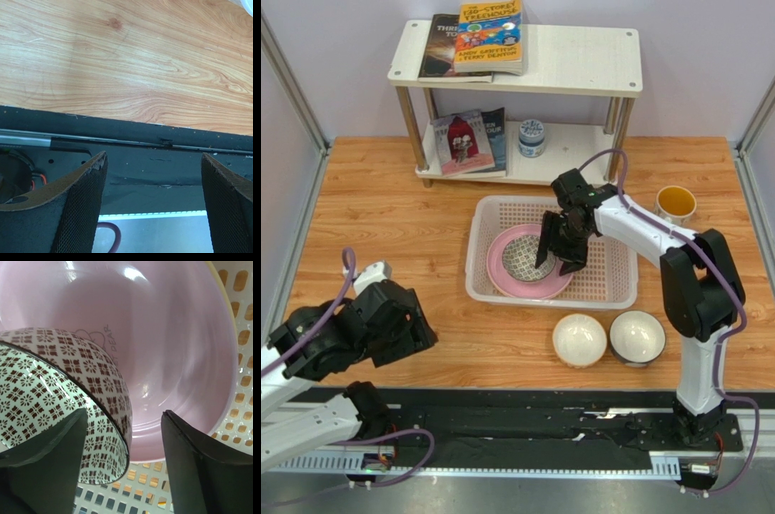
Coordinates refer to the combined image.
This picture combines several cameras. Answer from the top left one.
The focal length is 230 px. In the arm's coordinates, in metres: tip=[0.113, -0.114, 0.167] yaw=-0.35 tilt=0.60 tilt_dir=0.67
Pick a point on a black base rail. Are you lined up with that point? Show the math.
Black base rail: at (149, 140)
Going straight down, the gripper lands at: (111, 99)
Gap right in the picture ≈ 0.056 m
Gap up in the picture ≈ -0.072 m
Picture right, in the arm's axes = (cos(yaw), sin(yaw)) = (cos(-0.35), sin(-0.35)) = (0.939, -0.343)
Picture up, in the arm's axes = (-sin(yaw), cos(yaw)) = (0.343, 0.939)
Move = gap right × picture right + gap up × picture up = 0.056 × (0.939, -0.343) + (-0.072) × (0.343, 0.939) = (0.028, -0.087) m
New position = tip + move = (0.113, -0.114) + (0.028, -0.087) = (0.141, -0.201) m
Length of the move = √(0.028² + (-0.087)²) = 0.091 m
Lined up (within 0.02 m)? 0.091 ≥ 0.02, so no
